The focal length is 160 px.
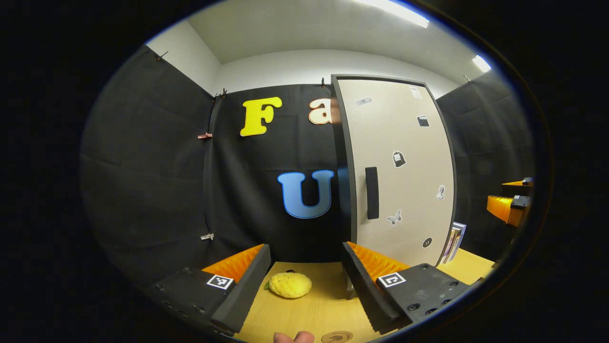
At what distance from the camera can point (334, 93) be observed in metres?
0.408

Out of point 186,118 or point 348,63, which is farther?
point 348,63

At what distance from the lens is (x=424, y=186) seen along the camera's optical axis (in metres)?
0.315

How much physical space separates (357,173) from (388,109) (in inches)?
9.09

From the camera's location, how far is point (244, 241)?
811 mm

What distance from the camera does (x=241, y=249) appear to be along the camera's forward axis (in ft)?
2.625

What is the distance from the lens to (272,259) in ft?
2.680

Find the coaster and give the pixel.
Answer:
[336, 337]

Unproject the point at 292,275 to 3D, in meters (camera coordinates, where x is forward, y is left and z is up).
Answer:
(0.523, 0.049, -0.501)

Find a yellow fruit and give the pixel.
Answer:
(289, 284)

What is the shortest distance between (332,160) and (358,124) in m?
0.514

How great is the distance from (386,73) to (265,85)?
1.077m

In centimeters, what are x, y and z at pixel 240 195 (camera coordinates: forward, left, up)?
(82.9, 36.9, -14.4)

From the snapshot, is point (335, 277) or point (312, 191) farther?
point (312, 191)

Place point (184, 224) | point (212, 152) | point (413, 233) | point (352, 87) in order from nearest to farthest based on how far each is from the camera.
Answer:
point (413, 233), point (352, 87), point (184, 224), point (212, 152)

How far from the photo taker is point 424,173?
1.036 ft

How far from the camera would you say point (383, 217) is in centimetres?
33.6

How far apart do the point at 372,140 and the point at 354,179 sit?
125 mm

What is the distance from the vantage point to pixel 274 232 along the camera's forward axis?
0.836 metres
